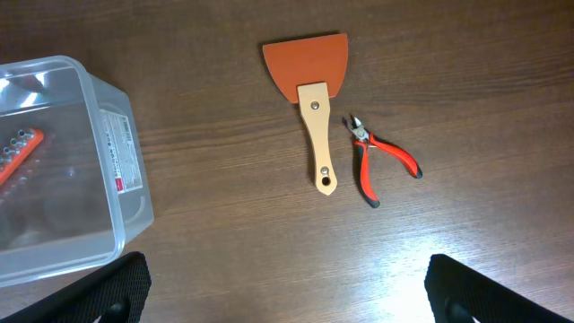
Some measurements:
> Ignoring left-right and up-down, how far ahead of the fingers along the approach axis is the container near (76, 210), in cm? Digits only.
22.0
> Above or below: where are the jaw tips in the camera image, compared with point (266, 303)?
above
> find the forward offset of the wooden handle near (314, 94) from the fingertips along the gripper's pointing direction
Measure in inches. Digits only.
10.5
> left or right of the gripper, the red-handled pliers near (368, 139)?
right
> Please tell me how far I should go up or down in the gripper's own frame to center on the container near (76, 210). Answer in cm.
12.9 down
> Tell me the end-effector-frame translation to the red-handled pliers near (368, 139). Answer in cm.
9.8 to the right, 5.0 down, 25.4 forward
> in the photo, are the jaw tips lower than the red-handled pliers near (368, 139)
yes
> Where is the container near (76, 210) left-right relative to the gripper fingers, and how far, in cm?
25.4 to the left
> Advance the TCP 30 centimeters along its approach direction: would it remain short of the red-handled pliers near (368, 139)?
no
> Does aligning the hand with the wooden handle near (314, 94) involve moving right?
yes
